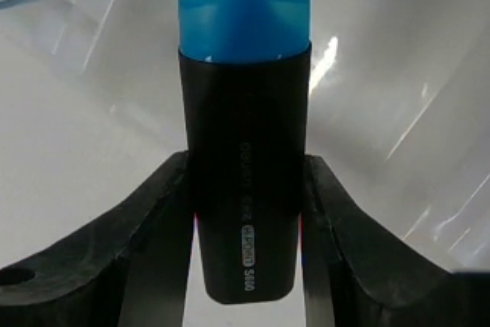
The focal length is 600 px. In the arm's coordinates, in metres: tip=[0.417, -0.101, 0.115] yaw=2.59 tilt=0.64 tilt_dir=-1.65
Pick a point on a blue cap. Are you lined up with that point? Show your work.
Blue cap: at (242, 37)
Going straight down, the gripper lands at: (247, 169)
Error right in the picture ≈ 0.007 m
Error up in the picture ≈ 0.038 m
Picture right, in the arm's axes = (cos(yaw), sin(yaw)) = (cos(2.59), sin(2.59)) = (-0.852, 0.524)
Picture up, in the arm's axes = (-sin(yaw), cos(yaw)) = (-0.524, -0.852)
Move = error right × picture right + error up × picture up = 0.007 × (-0.852, 0.524) + 0.038 × (-0.524, -0.852) = (-0.026, -0.029) m
New position = tip + move = (0.417, -0.101) + (-0.026, -0.029) = (0.391, -0.130) m
Distance to move = √((-0.026)² + (-0.029)²) = 0.039 m
Lined up (within 0.02 m)? 0.039 ≥ 0.02, so no
